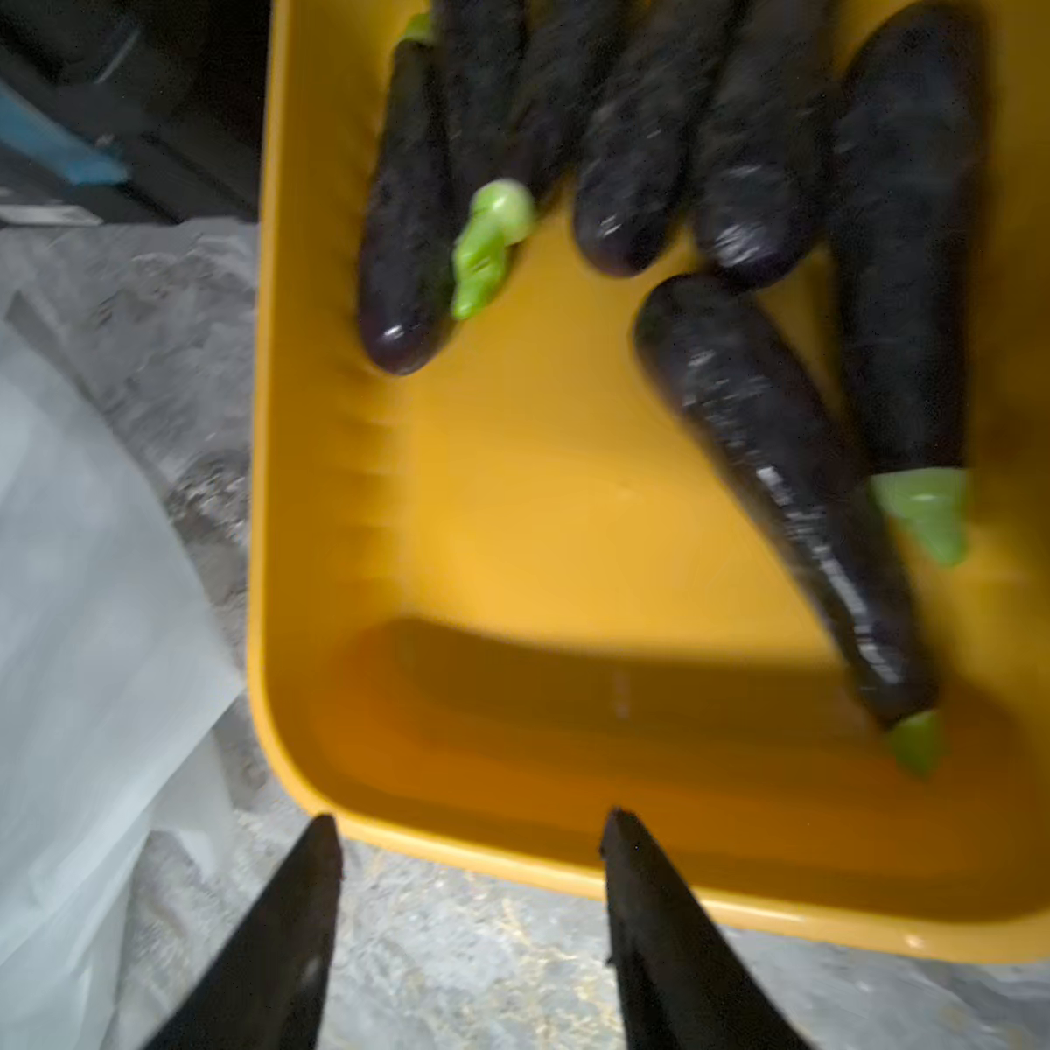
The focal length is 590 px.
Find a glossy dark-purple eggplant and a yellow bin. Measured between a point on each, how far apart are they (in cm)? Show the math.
Glossy dark-purple eggplant: at (413, 209), depth ~ 23.4 cm
Yellow bin: at (535, 643), depth ~ 23.8 cm
Difference in the image plane ~ 16.9 cm
Depth difference = 23.8 - 23.4 = 0.4 cm
Straight-line distance = sqrt(difference in the image plane**2 + depth difference**2) = sqrt(16.9**2 + 0.4**2) = 16.9 cm
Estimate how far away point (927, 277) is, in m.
0.170
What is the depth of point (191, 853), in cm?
29.8
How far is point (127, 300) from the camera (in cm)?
36.1
